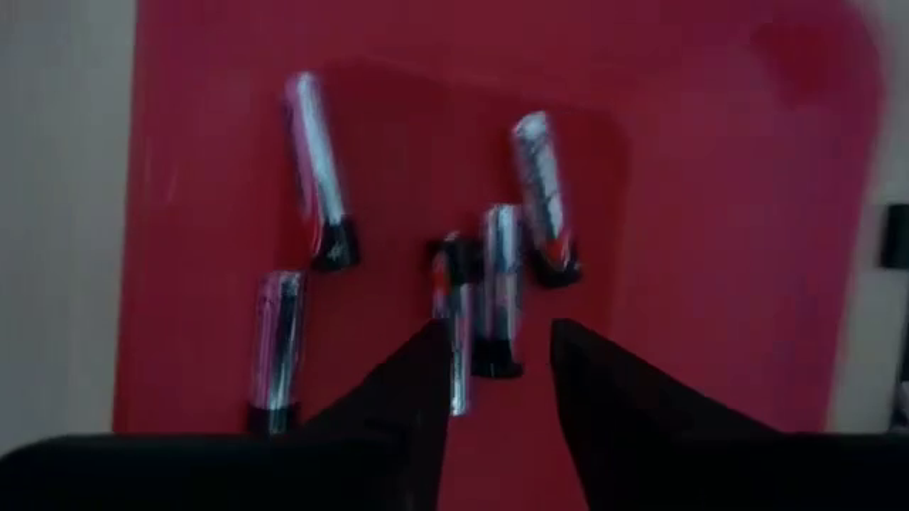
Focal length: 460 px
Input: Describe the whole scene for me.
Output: Several slim, shiny cylinders with dark ends lie scattered on a red surface, with two of them side by side near the middle. Pale areas show along the left and right sides, and dark gripper fingers reach in from the bottom. The picture is dim and somewhat blurry.
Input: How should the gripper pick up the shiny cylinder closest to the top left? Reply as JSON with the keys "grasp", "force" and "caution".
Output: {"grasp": "close the fingers across the narrow width, near the middle of its length", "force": "gentle but firm", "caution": "it may roll or slip because it looks round and smooth"}
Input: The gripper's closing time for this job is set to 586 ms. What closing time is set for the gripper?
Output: The gripper's closing time is set to 586 ms.
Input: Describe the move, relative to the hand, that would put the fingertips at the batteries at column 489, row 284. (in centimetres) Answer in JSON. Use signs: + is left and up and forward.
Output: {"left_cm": 0.1, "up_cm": 0.3, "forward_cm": 2.7}
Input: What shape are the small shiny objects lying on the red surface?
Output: Thin cylinders
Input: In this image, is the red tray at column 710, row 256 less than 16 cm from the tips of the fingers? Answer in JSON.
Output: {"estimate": true}
